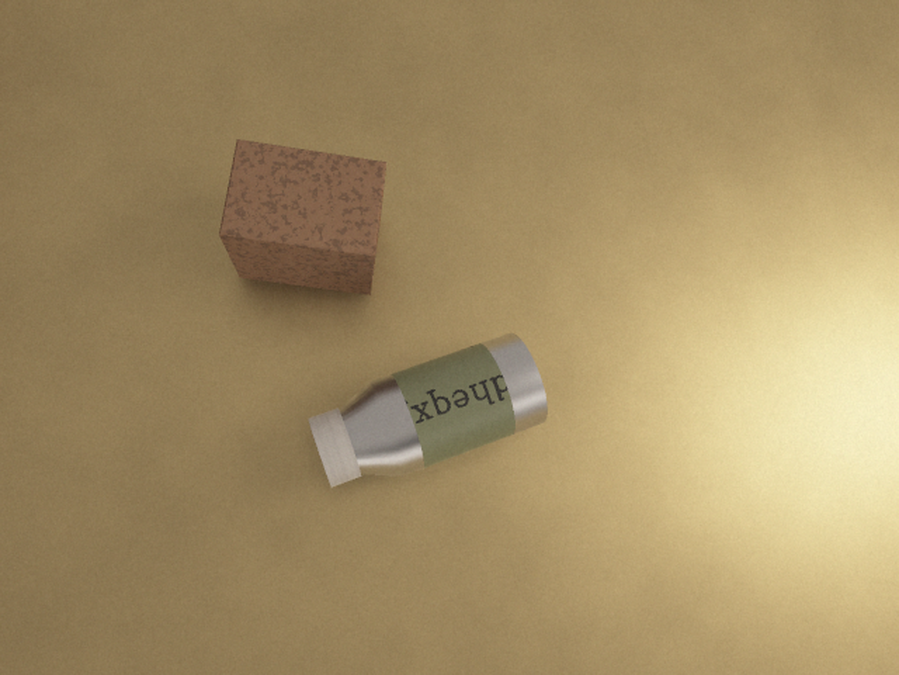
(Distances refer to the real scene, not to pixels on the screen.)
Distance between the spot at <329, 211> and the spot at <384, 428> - 89 mm
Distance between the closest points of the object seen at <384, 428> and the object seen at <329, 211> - 42 mm
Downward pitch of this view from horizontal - 75°
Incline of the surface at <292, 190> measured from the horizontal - 0°
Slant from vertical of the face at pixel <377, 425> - 66°
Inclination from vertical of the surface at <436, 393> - 76°
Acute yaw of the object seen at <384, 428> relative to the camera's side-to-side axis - 21°
